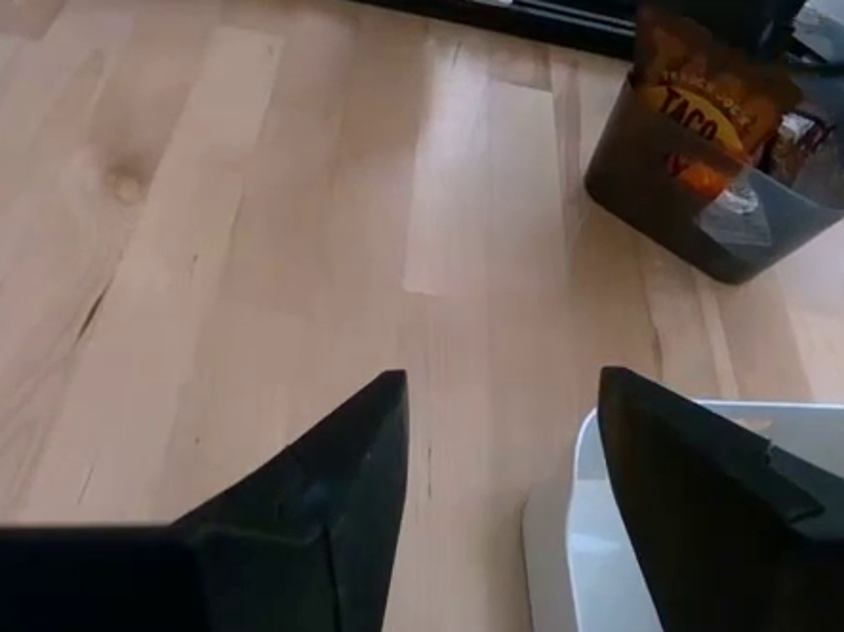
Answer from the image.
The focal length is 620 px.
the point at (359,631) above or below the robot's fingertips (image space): below
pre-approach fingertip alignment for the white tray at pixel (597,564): 58 mm right / 147 mm down
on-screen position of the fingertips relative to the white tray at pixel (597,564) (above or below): above
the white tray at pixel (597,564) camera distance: 269 mm
